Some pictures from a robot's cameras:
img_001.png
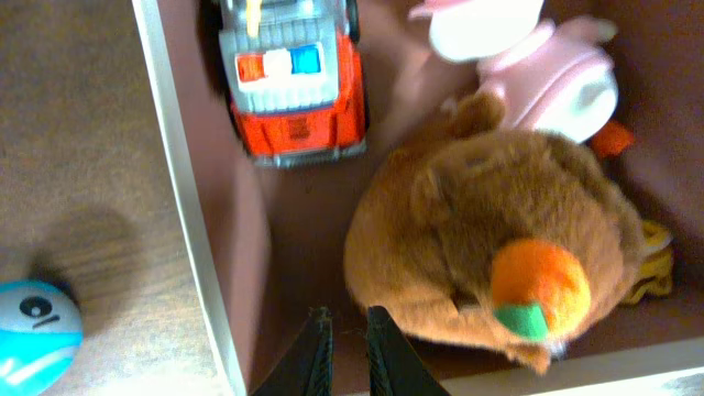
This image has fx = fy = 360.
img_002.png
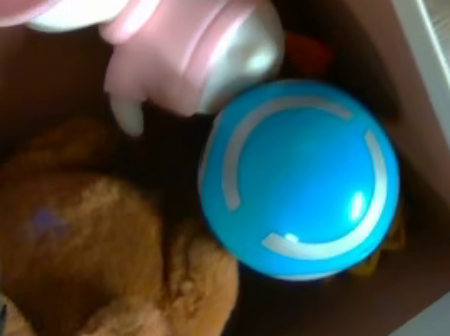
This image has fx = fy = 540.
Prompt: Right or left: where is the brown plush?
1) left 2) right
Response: 1) left

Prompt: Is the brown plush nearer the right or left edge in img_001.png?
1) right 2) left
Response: 1) right

